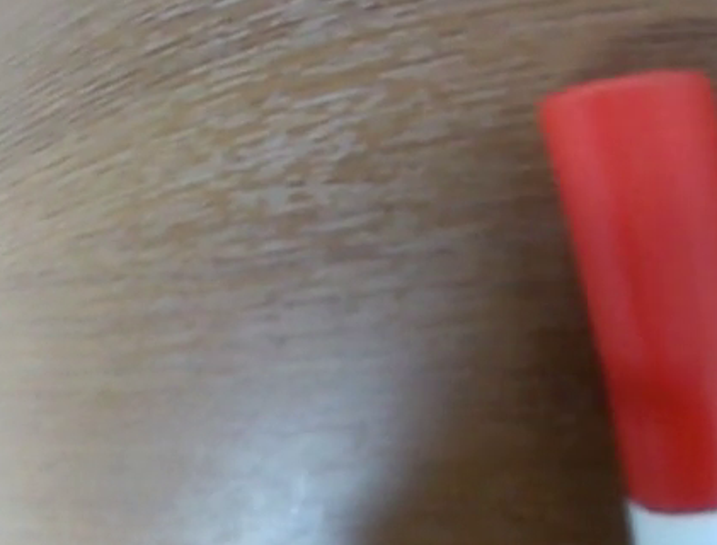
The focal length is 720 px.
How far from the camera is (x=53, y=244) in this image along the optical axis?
9.2 cm

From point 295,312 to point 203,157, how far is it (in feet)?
0.072

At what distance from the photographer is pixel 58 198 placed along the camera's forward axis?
91mm

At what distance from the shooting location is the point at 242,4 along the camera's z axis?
0.081 metres

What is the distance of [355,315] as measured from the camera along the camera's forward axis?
79 mm

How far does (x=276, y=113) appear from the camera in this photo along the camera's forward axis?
8.0 cm

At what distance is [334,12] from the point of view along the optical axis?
7.7cm

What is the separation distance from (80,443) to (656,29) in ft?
0.291

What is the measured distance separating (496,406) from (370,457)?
16 mm

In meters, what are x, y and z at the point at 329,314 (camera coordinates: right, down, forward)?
(-0.003, 0.005, 0.080)

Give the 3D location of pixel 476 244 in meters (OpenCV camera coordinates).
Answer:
(0.012, -0.003, 0.074)

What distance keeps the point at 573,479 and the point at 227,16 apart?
0.219 feet

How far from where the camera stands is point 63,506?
3.79 inches

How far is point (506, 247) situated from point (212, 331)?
36 mm

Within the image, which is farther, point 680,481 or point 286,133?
point 286,133

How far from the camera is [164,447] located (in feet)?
0.292

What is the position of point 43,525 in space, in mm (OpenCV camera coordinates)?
(-50, 36, 98)

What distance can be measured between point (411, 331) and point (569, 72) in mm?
32

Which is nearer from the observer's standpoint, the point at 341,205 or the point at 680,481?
the point at 680,481

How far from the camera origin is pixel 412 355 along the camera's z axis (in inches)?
3.04
